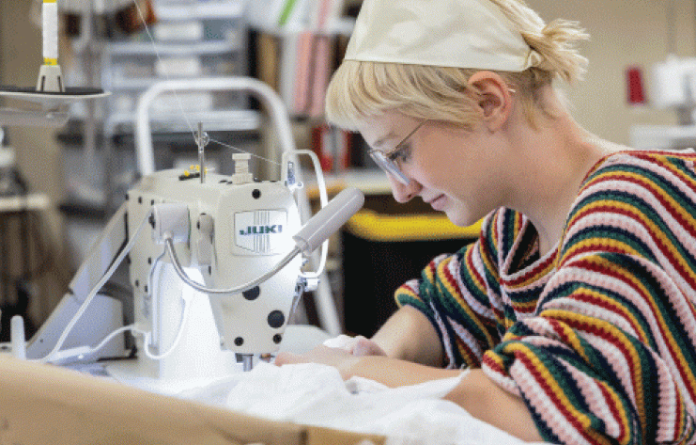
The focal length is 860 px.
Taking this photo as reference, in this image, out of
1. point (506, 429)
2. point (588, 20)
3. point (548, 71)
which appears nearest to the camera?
point (506, 429)

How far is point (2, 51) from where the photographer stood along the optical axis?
2873 mm

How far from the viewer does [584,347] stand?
710mm

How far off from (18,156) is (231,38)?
1.06 meters

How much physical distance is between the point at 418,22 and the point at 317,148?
2.66 m

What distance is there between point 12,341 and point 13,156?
2.64 meters

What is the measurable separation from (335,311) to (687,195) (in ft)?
5.58

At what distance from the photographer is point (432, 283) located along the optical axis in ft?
4.01

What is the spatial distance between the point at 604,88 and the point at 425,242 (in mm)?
2256

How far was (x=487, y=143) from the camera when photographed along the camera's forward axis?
3.04 ft

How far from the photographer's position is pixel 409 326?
1.17 meters

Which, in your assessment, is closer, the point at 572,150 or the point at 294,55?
the point at 572,150

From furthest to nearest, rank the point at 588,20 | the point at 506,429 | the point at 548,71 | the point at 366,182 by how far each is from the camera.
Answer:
the point at 588,20 → the point at 366,182 → the point at 548,71 → the point at 506,429

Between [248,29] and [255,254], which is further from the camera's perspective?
[248,29]

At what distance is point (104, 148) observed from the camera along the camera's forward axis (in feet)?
9.58

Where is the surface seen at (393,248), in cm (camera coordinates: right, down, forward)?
(13, 8, 249)

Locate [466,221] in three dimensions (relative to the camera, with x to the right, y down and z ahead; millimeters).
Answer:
(138, -1, 1003)

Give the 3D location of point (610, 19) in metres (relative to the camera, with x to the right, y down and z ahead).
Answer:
(1.32, -1.02, 4.31)

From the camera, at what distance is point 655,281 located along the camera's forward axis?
0.75 meters

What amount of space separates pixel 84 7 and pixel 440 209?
945 millimetres

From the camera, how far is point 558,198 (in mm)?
964

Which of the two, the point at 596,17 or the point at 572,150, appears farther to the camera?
the point at 596,17

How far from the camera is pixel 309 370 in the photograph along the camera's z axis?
760 mm
